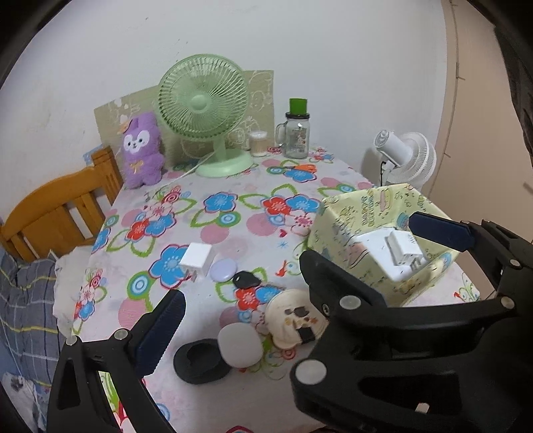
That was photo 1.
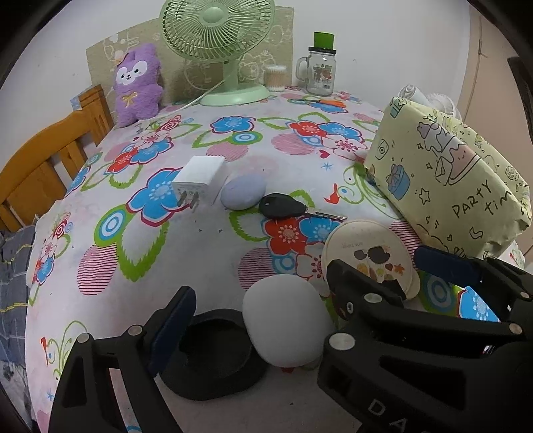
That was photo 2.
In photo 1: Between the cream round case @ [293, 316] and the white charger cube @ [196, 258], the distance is 157 mm.
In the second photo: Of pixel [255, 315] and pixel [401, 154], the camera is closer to pixel [255, 315].
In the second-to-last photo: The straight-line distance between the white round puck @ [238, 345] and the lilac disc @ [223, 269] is 118 mm.
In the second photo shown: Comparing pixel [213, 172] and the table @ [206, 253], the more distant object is pixel [213, 172].
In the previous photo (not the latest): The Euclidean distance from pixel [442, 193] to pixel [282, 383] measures 1333 mm.
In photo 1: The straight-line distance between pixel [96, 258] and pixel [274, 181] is 447 mm.
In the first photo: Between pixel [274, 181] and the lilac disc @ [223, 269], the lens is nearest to the lilac disc @ [223, 269].
